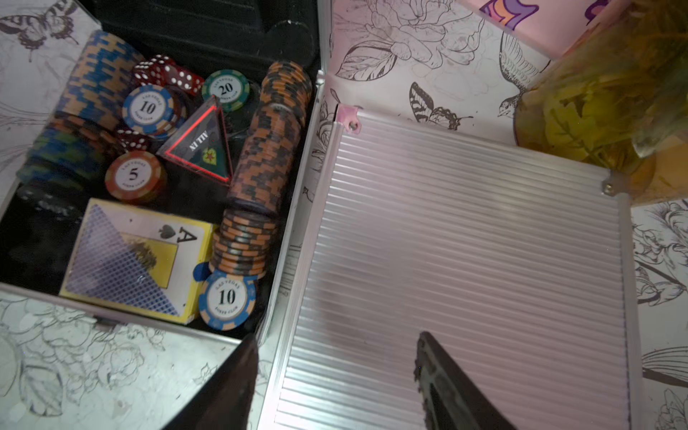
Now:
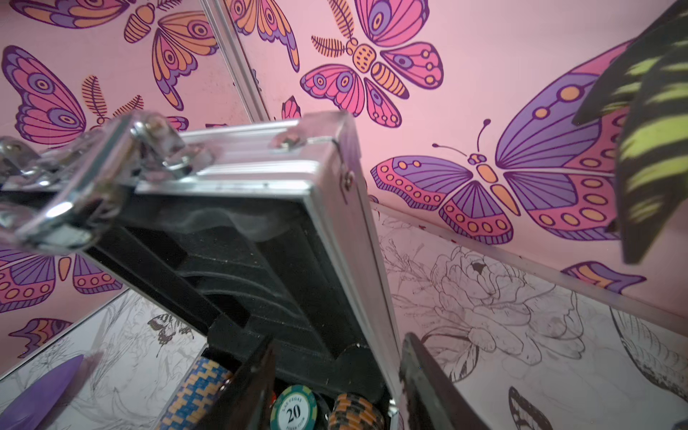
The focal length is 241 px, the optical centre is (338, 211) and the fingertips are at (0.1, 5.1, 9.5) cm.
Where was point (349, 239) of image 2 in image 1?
out of view
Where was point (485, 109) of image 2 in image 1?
out of view
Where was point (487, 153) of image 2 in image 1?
out of view
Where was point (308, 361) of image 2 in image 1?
[236, 36]
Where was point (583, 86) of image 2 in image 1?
out of view
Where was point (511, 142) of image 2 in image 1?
out of view
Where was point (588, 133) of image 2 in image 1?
out of view
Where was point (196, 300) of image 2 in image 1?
out of view
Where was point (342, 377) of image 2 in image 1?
[273, 48]
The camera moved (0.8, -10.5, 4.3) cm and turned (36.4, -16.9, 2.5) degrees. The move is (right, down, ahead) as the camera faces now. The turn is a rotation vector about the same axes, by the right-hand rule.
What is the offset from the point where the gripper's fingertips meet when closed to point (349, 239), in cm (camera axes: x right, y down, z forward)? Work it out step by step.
Same point in image 1: out of view, so can't triangulate
Depth by eye ≈ 7.1 cm
Right of the camera = (x − centre x) × depth ÷ focal length = (349 − 338) × 7.1 ÷ 241 = 0.3 cm
Down from the camera = (y − centre y) × depth ÷ focal length = (239 − 211) × 7.1 ÷ 241 = 0.8 cm
Offset = (right, down, depth) − fingertips = (0.3, 0.8, 7.1) − (0.1, 5.1, 9.5) = (0.2, -4.3, -2.4) cm
Between the fingers? no
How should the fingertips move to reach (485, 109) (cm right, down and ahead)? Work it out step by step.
Same point in image 1: out of view, so can't triangulate
Depth by eye ≈ 25.1 cm
Right of the camera ≈ 15.3 cm
Down from the camera ≈ -9.9 cm
Offset = (right, down, depth) − fingertips = (15.3, -9.9, 25.1) − (0.1, 5.1, 9.5) = (15.2, -15.0, 15.6) cm
Between the fingers? no
